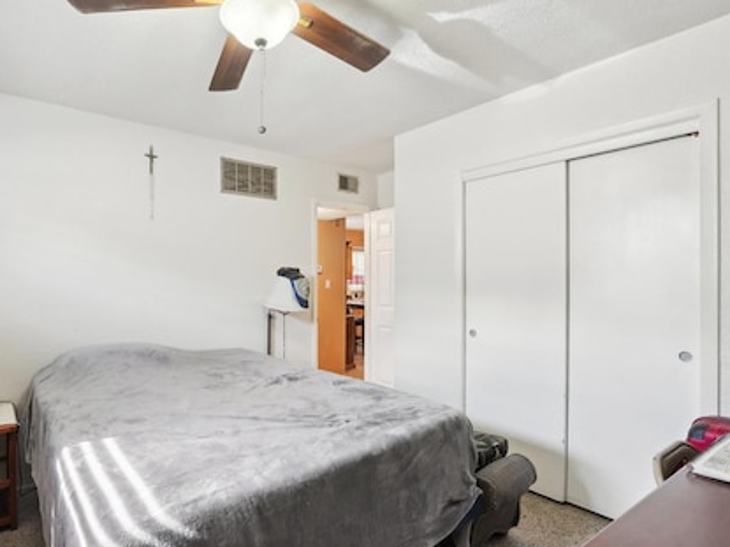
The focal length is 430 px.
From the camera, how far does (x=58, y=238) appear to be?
258 cm

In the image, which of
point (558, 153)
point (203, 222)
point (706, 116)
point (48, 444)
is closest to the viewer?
point (48, 444)

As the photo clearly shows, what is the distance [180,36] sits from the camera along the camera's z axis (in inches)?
76.4

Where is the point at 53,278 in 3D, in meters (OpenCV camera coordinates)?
(-2.08, 0.03, 2.55)

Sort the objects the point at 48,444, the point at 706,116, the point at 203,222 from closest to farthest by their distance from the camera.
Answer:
1. the point at 48,444
2. the point at 706,116
3. the point at 203,222

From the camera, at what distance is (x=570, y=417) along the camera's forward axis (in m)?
2.76

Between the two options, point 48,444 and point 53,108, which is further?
point 53,108

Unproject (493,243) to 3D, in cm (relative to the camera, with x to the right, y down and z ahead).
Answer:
(83, -21, 308)

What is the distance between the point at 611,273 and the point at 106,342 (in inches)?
127

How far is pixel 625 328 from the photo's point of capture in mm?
2574

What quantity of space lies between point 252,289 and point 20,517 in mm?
2174

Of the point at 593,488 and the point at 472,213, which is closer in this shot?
the point at 593,488

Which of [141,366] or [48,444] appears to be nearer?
[48,444]

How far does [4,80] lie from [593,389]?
3.86 m

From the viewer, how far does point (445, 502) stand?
1.87 metres

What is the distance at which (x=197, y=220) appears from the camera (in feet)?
10.8

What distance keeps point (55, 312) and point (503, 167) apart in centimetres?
314

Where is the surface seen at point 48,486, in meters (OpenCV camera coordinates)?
(-1.19, 0.79, 1.43)

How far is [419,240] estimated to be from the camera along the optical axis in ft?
11.5

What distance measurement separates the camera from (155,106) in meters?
2.70

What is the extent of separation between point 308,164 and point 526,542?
331 centimetres

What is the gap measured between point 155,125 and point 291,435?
8.51 feet

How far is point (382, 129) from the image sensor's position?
3.43 m
